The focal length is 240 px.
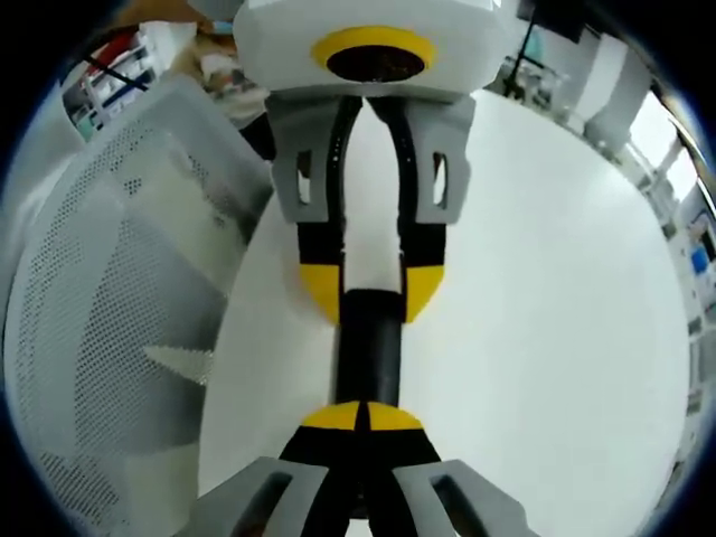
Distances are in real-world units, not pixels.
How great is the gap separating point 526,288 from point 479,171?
14.3 centimetres

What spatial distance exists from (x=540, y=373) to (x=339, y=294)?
0.171 meters

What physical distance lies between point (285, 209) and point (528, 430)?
0.227 m

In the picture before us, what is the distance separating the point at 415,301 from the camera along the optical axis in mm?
141

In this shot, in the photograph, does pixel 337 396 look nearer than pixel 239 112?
Yes

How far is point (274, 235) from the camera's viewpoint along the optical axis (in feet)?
0.603

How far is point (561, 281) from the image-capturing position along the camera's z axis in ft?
0.566

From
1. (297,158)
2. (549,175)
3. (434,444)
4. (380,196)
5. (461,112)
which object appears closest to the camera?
(461,112)

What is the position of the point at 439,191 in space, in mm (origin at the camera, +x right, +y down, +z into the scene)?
(74, -91, 202)

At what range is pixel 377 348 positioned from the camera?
0.476 feet

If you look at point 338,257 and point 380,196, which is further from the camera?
point 380,196

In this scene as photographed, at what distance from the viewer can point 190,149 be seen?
0.440 ft

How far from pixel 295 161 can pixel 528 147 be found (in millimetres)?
389

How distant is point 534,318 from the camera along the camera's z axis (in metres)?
0.159

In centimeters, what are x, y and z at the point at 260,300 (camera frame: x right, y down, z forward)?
(-7.4, 0.9, 16.3)

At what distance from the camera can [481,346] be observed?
152 millimetres

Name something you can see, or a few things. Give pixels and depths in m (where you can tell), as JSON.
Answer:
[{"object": "remote", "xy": [369, 347], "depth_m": 0.145}, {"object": "chair", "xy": [101, 302]}]

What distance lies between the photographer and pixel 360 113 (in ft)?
0.865
